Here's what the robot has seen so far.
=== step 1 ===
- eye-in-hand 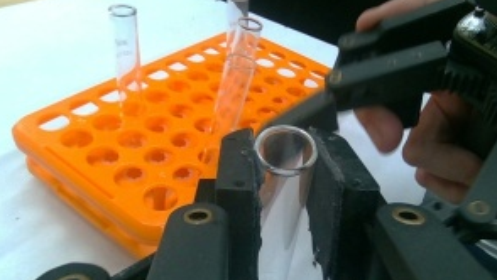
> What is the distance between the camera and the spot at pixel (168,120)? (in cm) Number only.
24.3
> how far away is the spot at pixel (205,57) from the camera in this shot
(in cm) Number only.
32.2
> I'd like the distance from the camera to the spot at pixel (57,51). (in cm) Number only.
37.9
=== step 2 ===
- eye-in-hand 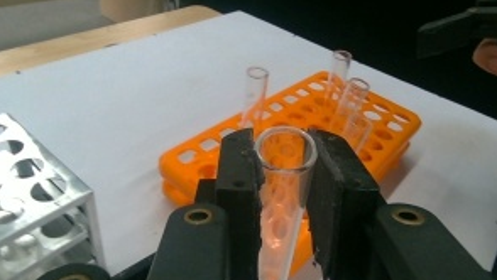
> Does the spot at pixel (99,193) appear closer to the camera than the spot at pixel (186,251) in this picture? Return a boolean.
false
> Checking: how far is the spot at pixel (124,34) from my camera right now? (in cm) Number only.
58.6
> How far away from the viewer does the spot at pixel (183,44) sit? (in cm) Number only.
54.0
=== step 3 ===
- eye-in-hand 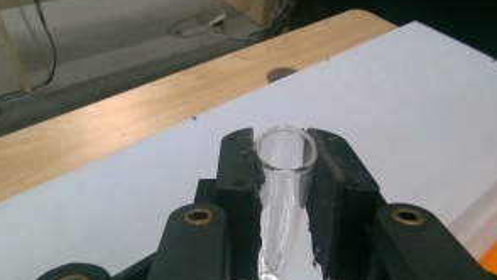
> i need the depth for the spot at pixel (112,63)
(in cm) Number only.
165.2
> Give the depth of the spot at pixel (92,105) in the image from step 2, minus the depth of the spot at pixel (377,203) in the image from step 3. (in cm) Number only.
31.2
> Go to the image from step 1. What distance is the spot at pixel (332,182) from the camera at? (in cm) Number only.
8.2
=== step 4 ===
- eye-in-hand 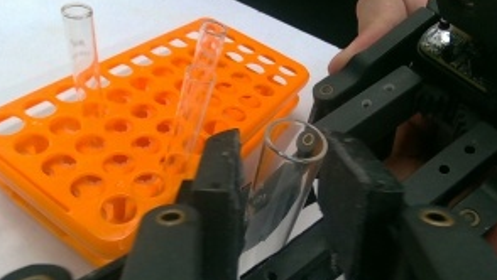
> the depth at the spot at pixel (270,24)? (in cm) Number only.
49.7
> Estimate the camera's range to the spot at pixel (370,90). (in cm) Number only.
13.4
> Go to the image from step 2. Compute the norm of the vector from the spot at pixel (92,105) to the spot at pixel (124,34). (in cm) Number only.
23.6
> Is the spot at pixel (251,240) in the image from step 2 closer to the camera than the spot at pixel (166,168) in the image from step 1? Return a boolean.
true
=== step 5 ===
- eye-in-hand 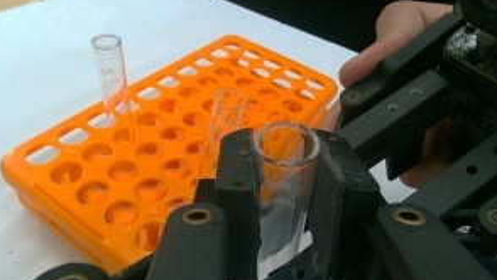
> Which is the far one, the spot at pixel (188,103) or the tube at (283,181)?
spot at pixel (188,103)
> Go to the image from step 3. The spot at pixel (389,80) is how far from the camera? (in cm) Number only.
44.4
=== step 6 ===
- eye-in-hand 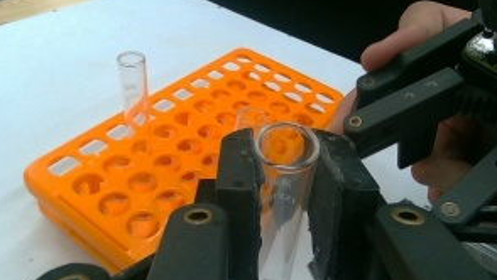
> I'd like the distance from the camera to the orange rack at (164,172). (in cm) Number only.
23.4
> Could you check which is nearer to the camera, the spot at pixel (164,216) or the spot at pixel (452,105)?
spot at pixel (452,105)
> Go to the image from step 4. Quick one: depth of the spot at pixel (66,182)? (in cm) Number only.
19.0
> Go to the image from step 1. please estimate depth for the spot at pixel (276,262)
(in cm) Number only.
9.5
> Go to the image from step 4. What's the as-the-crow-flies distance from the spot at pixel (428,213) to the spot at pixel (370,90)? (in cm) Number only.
7.2
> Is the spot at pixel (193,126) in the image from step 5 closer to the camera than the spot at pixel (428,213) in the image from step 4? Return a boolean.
false
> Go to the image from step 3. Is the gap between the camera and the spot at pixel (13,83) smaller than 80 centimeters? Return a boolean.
false
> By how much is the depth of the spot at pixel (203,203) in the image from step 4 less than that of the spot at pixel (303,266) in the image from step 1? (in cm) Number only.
15.6
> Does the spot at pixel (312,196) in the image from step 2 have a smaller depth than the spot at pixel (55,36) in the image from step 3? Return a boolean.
true
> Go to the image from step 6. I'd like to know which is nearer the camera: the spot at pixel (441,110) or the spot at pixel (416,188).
spot at pixel (441,110)
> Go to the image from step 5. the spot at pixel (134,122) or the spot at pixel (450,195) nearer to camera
spot at pixel (450,195)
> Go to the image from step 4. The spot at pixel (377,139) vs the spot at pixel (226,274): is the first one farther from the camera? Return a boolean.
true
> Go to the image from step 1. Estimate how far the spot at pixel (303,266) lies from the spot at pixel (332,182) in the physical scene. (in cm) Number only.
16.6
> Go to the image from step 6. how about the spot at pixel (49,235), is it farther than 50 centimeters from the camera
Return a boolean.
false
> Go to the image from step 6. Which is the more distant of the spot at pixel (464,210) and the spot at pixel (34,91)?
spot at pixel (34,91)
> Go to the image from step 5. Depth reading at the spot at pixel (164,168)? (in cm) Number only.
22.6
